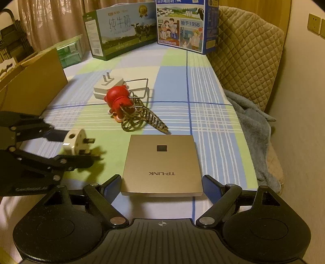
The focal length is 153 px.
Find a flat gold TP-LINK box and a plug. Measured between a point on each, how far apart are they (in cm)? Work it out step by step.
Flat gold TP-LINK box: at (162, 164), depth ≈ 15.4 cm
Plug: at (74, 142), depth ≈ 16.5 cm
Offset across the image ≈ 11.1 cm
Depth offset = 16.5 − 15.4 = 1.1 cm
Straight-line distance = √(offset across the image² + depth offset²) = √(11.1² + 1.1²) = 11.2 cm
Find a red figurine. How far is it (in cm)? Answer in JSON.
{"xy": [119, 99], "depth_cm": 24.8}
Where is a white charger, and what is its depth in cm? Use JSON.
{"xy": [105, 87], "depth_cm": 29.2}
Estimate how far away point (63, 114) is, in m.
0.29
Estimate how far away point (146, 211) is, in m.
0.16
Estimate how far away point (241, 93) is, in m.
0.65
